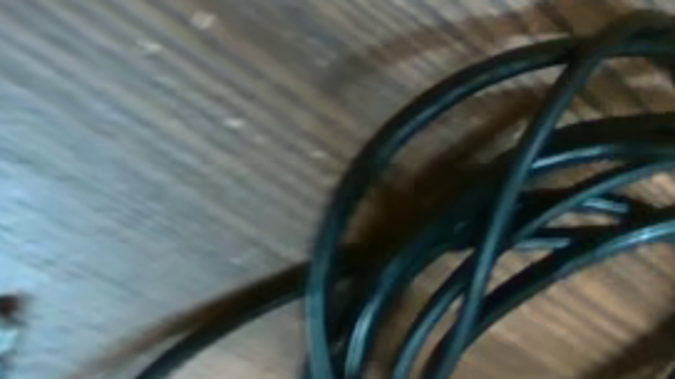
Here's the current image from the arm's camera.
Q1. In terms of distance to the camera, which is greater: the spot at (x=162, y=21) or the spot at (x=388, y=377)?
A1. the spot at (x=388, y=377)

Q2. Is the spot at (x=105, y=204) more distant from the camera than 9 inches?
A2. no

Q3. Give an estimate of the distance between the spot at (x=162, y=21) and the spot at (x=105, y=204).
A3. roughly 1.5 inches

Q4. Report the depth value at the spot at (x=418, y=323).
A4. roughly 6.9 inches

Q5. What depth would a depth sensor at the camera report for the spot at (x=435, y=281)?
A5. roughly 6.9 inches

